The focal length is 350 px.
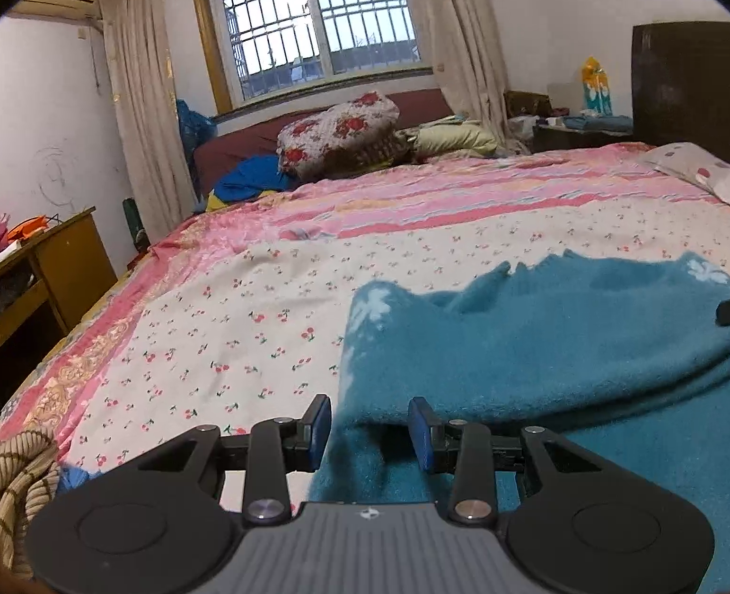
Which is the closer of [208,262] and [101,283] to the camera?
[208,262]

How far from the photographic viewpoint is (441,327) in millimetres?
234

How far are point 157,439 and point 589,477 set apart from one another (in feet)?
0.925

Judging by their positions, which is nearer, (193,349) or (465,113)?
(193,349)

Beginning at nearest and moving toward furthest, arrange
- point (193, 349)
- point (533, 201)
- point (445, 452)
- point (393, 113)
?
point (445, 452) < point (193, 349) < point (533, 201) < point (393, 113)

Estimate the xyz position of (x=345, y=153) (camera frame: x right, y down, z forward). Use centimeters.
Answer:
(-9.2, -65.8, 152.3)

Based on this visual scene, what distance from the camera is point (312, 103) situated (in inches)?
74.91

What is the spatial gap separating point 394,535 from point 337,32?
259.5 cm

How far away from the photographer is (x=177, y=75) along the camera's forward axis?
5.683 ft

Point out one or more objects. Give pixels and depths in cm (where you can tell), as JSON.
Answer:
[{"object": "bed", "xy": [270, 296], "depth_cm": 39.5}, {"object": "striped knit cloth", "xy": [15, 472]}, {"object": "teal sweater", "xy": [531, 344], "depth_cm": 20.5}, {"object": "wooden desk", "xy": [58, 273]}]

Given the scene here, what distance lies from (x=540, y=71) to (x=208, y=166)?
2.207m

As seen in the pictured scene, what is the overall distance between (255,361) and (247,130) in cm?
198.5

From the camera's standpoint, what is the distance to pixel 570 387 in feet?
0.527

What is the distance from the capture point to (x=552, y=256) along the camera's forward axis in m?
0.335

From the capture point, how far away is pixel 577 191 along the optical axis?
60.0cm

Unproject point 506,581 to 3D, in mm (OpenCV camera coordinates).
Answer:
(22, 43, 37)

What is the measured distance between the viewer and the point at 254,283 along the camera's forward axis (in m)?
0.423

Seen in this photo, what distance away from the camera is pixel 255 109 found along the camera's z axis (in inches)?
75.31
